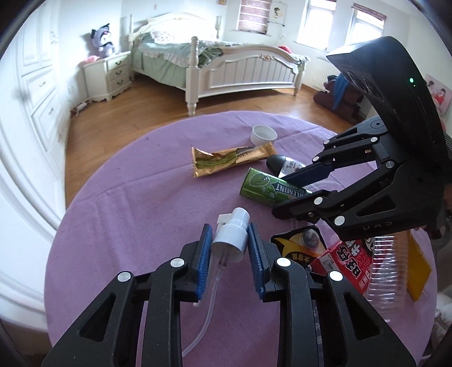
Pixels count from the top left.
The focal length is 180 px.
Q1. Suppose someone pokes the nightstand at pixel (107, 78) so it slides left in the picture; does it go away from the centre or toward the centre of the frame?
A1. Away from the centre.

Q2. In standard image pixel coordinates, would the check x(the small white cap at pixel (231, 237)) > x(the nightstand at pixel (107, 78)) pass?
A2. Yes.

Q3. When a scanner sweeps this picture from top to bottom, does it reach the small white cap at pixel (231, 237) later than the nightstand at pixel (107, 78)?
A3. Yes.

